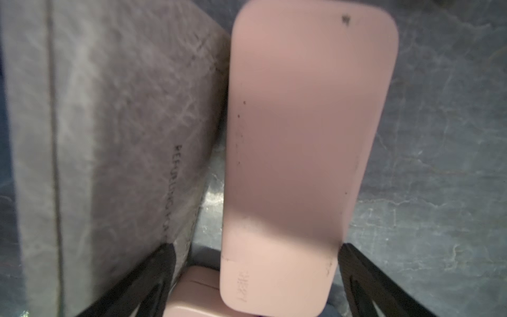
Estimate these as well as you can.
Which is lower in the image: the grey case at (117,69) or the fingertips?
The fingertips
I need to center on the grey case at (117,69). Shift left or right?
Left
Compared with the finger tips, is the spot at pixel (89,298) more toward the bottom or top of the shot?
Bottom
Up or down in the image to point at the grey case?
Up
